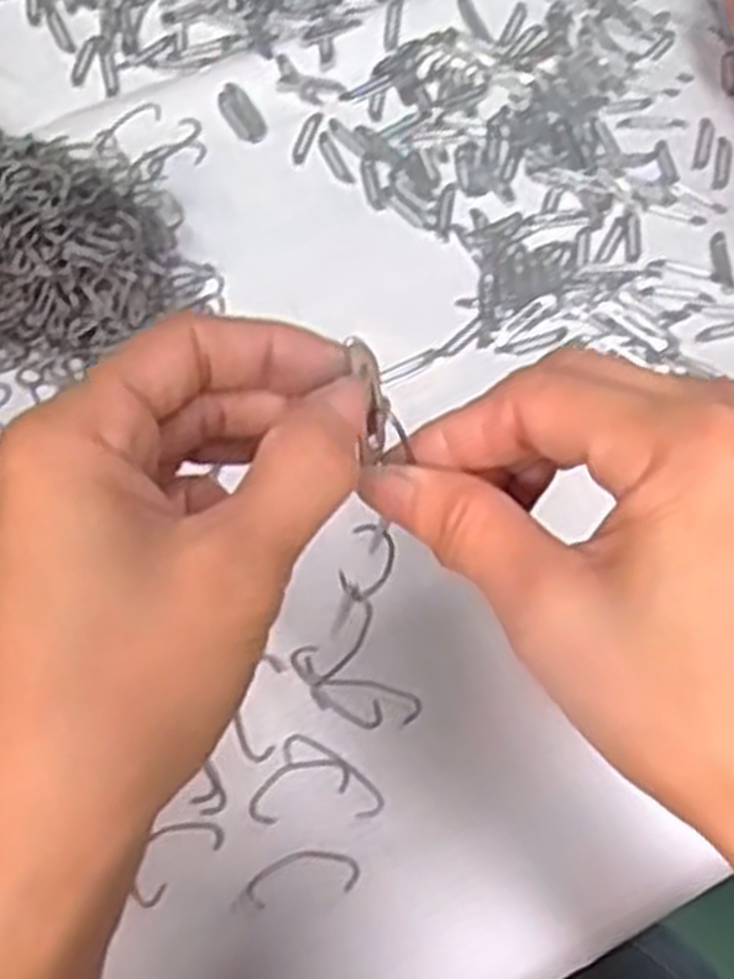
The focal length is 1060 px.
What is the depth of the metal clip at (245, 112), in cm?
50.6
